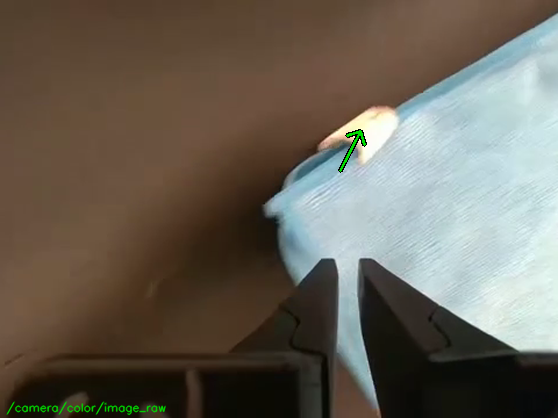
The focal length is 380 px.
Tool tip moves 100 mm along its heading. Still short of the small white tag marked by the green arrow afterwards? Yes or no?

No.

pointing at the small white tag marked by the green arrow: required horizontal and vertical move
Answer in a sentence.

Adjust 8 mm right and 35 mm up.

